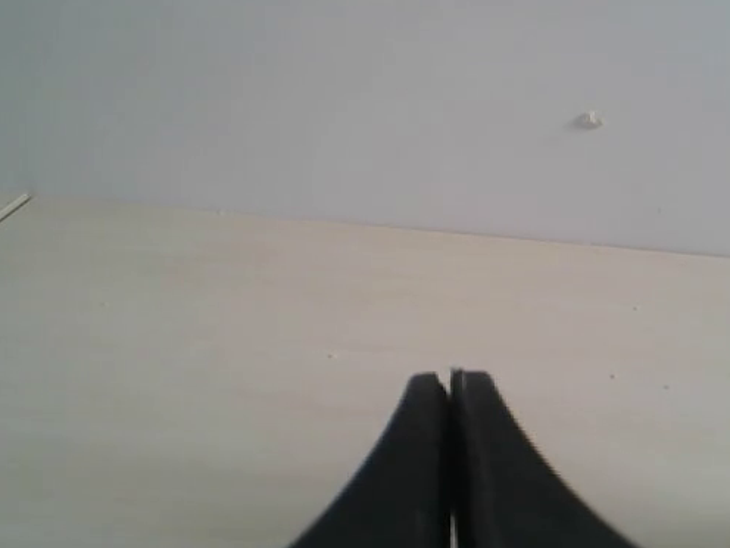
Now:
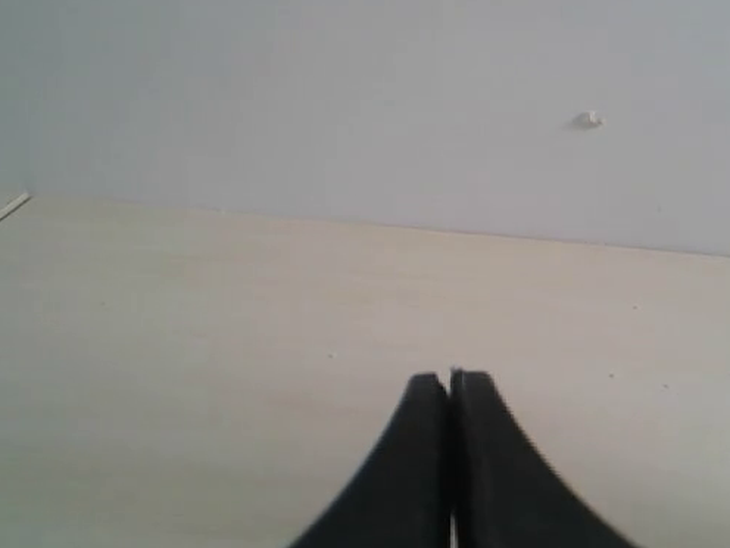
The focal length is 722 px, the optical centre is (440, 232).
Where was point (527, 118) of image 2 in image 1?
[527, 118]
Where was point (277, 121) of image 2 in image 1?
[276, 122]
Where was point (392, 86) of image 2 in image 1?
[391, 86]
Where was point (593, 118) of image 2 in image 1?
[593, 118]
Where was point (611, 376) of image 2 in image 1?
[610, 376]
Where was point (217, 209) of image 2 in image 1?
[216, 210]
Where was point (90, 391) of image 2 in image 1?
[87, 391]
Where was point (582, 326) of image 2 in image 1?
[581, 326]
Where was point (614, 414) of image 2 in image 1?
[613, 415]
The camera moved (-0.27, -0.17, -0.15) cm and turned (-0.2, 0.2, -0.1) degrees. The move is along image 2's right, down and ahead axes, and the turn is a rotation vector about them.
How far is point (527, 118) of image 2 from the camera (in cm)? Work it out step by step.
In image 1: (527, 118)
Lens distortion: small
Corrected for the turn = (527, 118) rotated by (0.2, -0.2, 0.1) degrees = (525, 116)
Shift in x = 525 - 527 = -2 px, too small to triangulate
Depth ≈ 68.0 cm
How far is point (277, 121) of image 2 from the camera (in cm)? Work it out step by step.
In image 1: (276, 122)
Lens distortion: small
Corrected for the turn = (276, 122) rotated by (0.2, -0.2, 0.1) degrees = (273, 119)
Shift in x = 273 - 277 = -4 px, too small to triangulate
Depth ≈ 68.7 cm
